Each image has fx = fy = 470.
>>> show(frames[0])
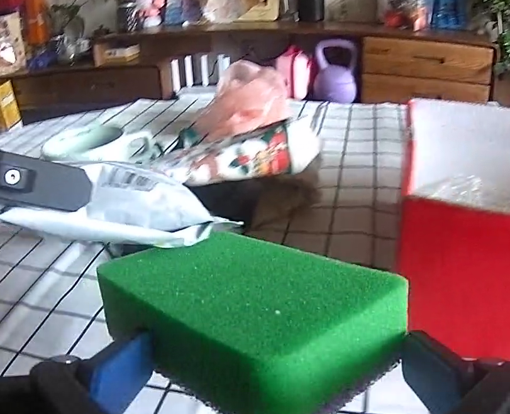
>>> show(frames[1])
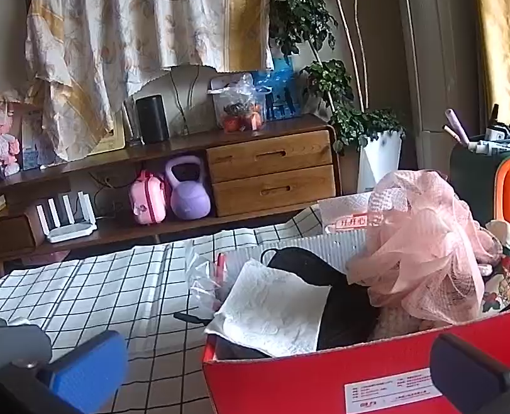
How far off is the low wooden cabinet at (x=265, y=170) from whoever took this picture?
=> 1.85m
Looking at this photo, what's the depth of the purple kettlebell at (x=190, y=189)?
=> 1.88m
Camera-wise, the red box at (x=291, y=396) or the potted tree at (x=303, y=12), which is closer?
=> the red box
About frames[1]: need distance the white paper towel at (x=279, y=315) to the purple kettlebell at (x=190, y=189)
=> 1.53m
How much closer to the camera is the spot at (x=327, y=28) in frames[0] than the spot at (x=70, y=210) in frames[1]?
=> 0.33m
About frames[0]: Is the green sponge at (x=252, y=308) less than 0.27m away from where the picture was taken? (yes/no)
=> yes
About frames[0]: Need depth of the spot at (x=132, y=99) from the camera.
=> 1.98m
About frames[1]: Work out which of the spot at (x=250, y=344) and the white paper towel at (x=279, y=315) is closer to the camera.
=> the spot at (x=250, y=344)
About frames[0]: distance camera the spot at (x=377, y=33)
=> 1.59m
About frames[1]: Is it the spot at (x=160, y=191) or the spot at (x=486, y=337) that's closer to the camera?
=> the spot at (x=486, y=337)
